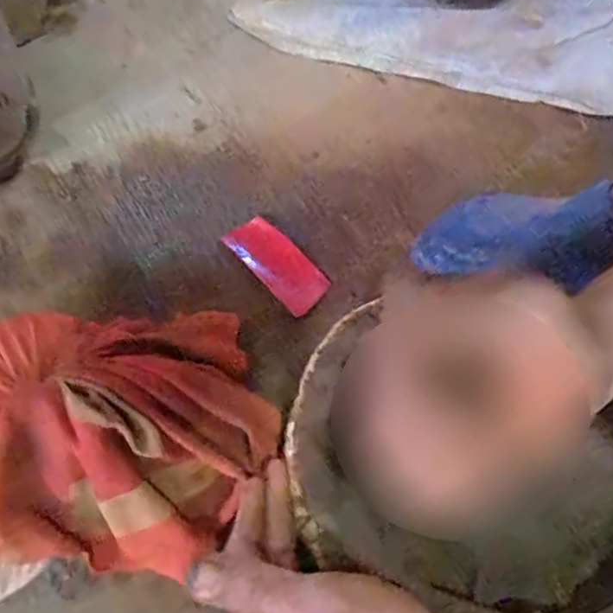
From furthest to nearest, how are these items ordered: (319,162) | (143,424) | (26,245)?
(319,162), (26,245), (143,424)

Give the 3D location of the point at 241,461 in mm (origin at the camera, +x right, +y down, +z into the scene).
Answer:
(-41, 97, 374)

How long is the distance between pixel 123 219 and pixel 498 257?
32.7 centimetres

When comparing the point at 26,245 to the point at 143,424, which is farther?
the point at 26,245

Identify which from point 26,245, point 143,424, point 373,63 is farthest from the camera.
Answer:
point 373,63

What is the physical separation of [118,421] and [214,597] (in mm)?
111

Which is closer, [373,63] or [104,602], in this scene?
[104,602]

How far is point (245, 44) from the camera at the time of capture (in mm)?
685

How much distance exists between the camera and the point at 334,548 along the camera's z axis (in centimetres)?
32.8

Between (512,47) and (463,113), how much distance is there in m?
0.133

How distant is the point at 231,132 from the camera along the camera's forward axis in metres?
0.599

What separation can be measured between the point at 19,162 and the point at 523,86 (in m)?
0.530

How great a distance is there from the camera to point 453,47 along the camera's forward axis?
26.61 inches

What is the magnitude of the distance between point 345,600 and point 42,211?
0.429m

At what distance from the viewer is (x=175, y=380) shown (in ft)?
1.202

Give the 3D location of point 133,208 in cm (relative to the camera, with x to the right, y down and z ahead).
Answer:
(-16.2, -9.2, 53.3)

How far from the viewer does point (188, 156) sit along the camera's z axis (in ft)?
1.885

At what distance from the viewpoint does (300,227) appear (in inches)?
20.42

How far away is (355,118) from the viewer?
610 millimetres

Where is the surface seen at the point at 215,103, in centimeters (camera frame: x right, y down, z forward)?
(-10.0, -22.3, 62.2)

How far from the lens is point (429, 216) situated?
0.528m

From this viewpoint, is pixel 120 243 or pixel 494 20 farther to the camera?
pixel 494 20
